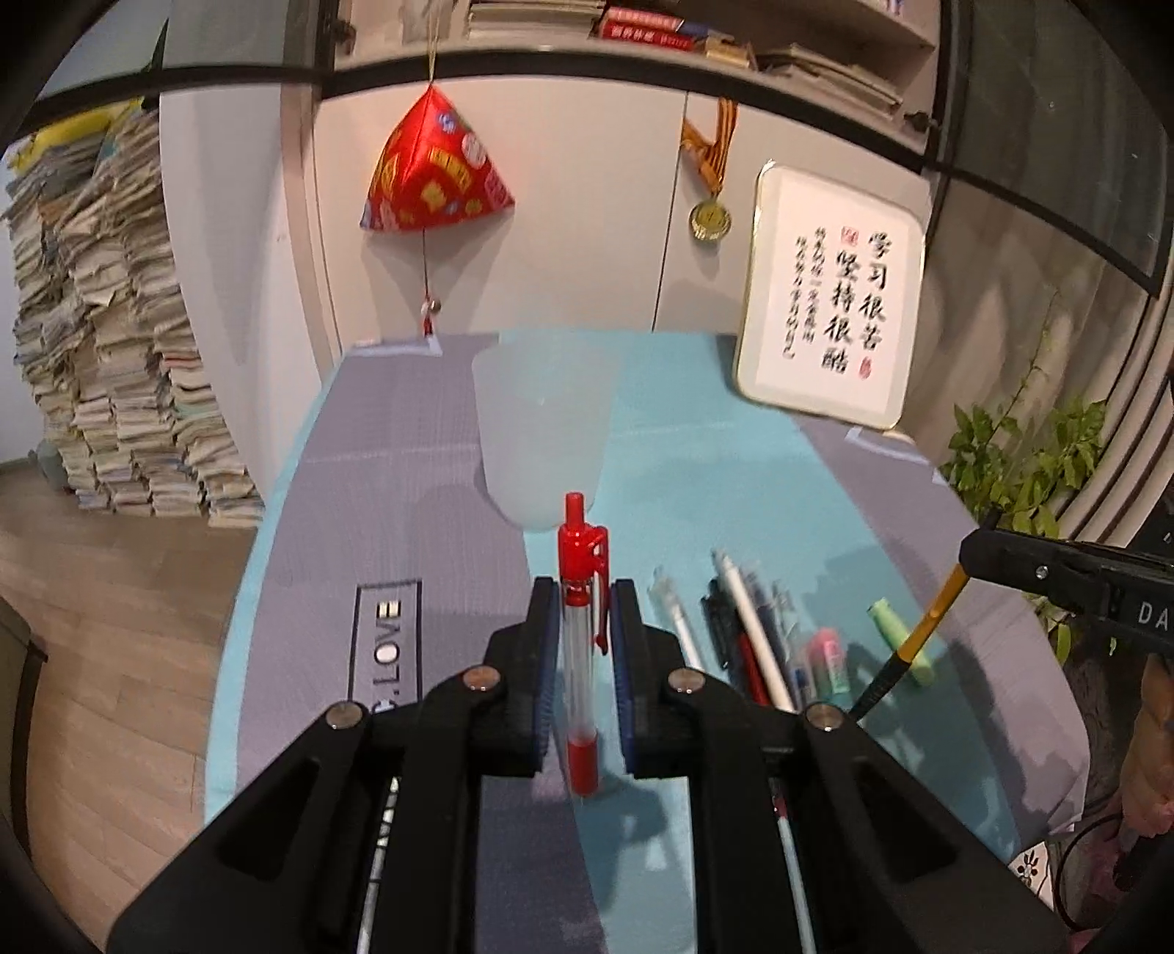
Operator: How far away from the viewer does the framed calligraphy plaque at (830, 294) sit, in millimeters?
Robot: 359 mm.
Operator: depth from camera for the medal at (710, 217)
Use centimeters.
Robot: 57.3 cm.
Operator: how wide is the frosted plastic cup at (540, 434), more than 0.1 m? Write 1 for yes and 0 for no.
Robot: 0
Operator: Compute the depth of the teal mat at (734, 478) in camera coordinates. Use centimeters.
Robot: 32.3 cm.
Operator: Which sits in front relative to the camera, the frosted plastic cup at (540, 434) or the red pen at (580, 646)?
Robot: The red pen.
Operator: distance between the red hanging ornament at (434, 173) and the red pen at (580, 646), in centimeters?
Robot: 48.0 cm.
